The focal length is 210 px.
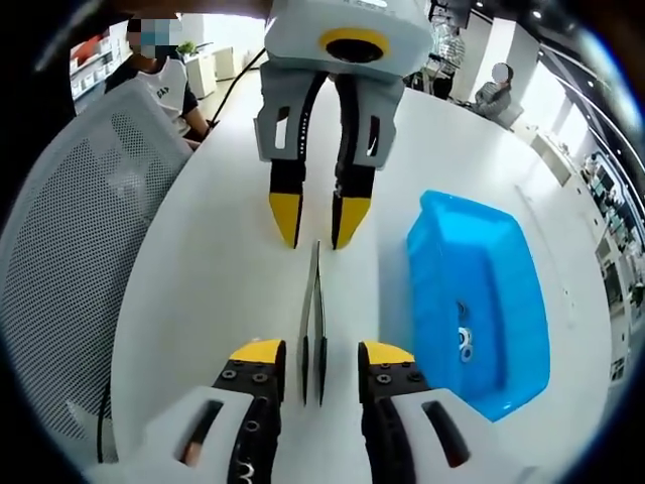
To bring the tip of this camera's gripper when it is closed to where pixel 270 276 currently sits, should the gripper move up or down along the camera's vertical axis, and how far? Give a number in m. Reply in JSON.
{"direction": "up", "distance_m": 0.039}

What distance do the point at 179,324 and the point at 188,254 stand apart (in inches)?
2.41

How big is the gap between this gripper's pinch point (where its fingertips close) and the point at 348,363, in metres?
0.02

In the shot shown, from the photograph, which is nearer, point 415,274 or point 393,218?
point 415,274

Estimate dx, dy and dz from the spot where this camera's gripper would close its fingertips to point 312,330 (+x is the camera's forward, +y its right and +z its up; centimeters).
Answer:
(1.2, -1.2, 0.4)

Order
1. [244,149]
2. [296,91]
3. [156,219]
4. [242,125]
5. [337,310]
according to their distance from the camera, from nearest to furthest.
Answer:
[296,91] → [337,310] → [156,219] → [244,149] → [242,125]

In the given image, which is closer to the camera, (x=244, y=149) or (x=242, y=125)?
(x=244, y=149)

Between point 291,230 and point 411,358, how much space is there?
0.11 meters

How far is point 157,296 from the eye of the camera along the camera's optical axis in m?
0.13

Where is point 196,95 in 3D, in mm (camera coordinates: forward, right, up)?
(2114, -1896, 2222)

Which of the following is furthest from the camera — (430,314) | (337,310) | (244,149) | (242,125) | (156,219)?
(242,125)

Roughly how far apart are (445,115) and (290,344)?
0.60 meters

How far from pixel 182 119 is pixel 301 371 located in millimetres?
891

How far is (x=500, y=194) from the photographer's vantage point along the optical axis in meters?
0.26

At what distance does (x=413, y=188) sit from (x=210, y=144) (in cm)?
27.8

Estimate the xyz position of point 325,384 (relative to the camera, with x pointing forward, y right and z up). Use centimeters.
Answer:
(11.9, 0.0, -9.1)

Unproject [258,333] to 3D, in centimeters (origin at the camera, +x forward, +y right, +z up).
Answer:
(13.3, -4.5, -6.0)

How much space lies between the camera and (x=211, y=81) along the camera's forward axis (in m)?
2.15

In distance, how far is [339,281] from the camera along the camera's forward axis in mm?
159

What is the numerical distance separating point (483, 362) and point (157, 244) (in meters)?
0.32

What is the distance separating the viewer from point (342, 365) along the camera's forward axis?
0.13 m

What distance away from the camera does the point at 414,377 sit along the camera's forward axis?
67 mm

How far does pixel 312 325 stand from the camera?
140 millimetres

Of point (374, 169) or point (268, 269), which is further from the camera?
point (268, 269)

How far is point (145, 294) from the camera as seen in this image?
0.13 metres

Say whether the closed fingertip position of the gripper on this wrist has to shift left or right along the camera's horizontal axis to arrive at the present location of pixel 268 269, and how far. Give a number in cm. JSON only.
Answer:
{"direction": "left", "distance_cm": 4.7}

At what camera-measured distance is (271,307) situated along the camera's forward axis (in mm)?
144
